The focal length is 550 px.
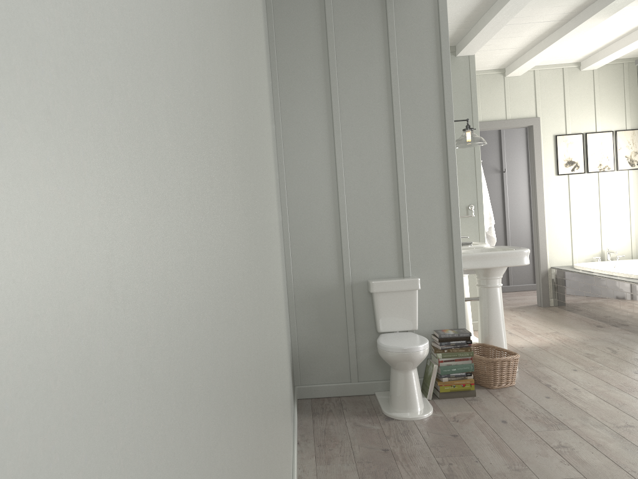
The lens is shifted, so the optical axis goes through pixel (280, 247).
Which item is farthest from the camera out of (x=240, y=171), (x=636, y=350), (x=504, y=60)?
(x=504, y=60)

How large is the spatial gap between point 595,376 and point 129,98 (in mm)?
4201

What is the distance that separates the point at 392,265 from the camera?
370 centimetres

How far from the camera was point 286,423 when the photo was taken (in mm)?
2239

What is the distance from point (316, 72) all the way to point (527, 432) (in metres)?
2.50

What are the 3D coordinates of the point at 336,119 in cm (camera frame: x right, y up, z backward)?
(37, 85, -365)

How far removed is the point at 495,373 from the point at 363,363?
0.99 meters

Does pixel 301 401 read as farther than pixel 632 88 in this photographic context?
No

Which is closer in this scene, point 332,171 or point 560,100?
point 332,171

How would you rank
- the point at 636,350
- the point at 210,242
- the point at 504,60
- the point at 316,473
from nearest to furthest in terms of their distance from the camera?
the point at 210,242, the point at 316,473, the point at 636,350, the point at 504,60

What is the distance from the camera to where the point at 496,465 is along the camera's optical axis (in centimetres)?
258

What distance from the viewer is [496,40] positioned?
5.26 metres

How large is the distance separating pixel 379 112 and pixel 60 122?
11.7 ft

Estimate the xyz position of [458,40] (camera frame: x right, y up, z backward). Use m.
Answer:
(1.67, 1.94, -5.16)

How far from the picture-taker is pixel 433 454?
2744mm

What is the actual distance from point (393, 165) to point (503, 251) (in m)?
0.99

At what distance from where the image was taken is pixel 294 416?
3175 mm

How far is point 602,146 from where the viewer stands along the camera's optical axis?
632 cm

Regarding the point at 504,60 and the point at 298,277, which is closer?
the point at 298,277

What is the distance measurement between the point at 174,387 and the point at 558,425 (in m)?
3.14

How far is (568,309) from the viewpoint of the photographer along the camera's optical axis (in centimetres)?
608

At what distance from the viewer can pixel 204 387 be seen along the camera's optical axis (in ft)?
1.85

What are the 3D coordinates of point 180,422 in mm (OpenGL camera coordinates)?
(-82, -143, -452)
